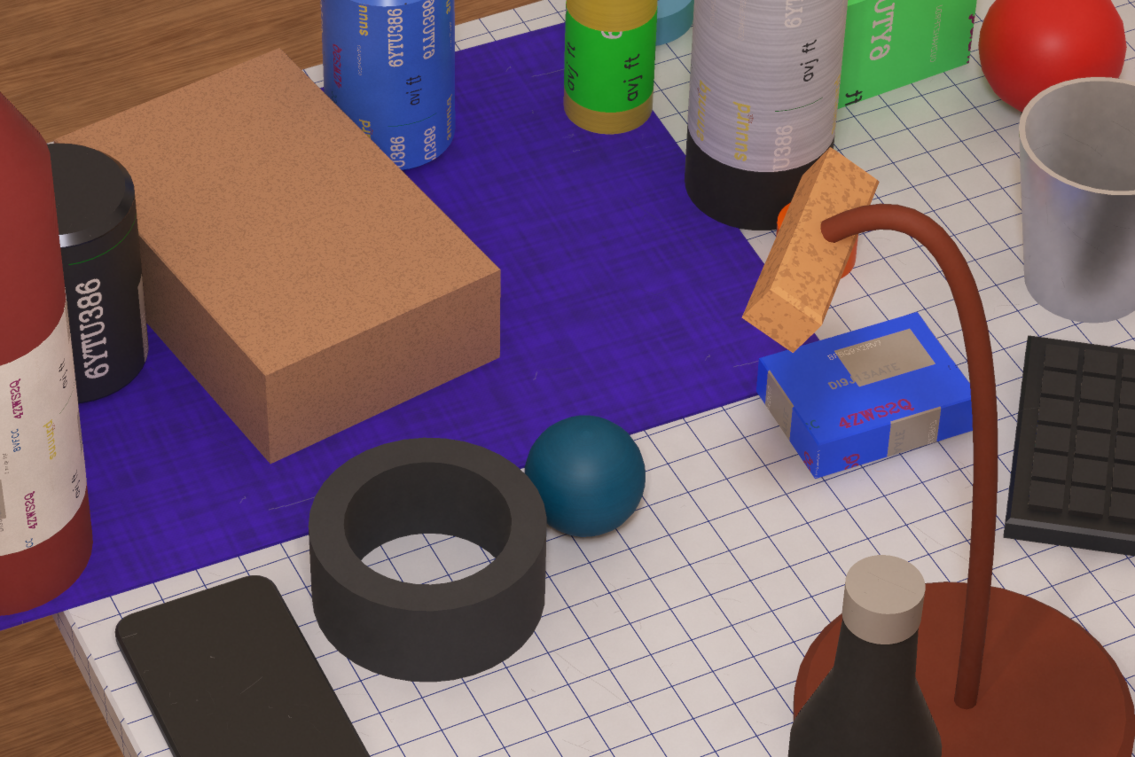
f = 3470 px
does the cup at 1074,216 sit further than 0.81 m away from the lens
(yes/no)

yes

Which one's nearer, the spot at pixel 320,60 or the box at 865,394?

box at 865,394

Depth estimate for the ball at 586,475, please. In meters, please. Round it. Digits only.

1.6

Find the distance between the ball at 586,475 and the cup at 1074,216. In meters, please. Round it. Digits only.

0.3

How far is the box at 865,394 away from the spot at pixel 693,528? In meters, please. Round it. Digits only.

0.1

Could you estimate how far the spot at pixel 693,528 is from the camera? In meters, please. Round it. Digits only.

1.6

